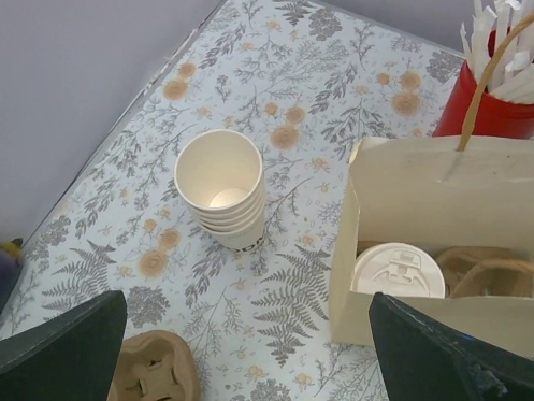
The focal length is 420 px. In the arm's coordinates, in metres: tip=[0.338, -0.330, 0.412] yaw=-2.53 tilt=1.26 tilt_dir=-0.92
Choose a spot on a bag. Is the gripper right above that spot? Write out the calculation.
Bag: at (523, 197)
Going straight down, the gripper lands at: (289, 386)
Offset right in the picture ≈ 0.203 m
Offset up in the picture ≈ 0.130 m
Picture right, in the arm's axes = (cos(yaw), sin(yaw)) = (cos(-2.53), sin(-2.53)) = (-0.819, -0.574)
Picture up, in the arm's axes = (-sin(yaw), cos(yaw)) = (0.574, -0.819)
Move = offset right × picture right + offset up × picture up = 0.203 × (-0.819, -0.574) + 0.130 × (0.574, -0.819) = (-0.092, -0.223) m
Target = tip + move = (0.338, -0.330) + (-0.092, -0.223) = (0.246, -0.553) m
Distance to move = √((-0.092)² + (-0.223)²) = 0.241 m
Lined up (within 0.02 m)? 0.241 ≥ 0.02, so no
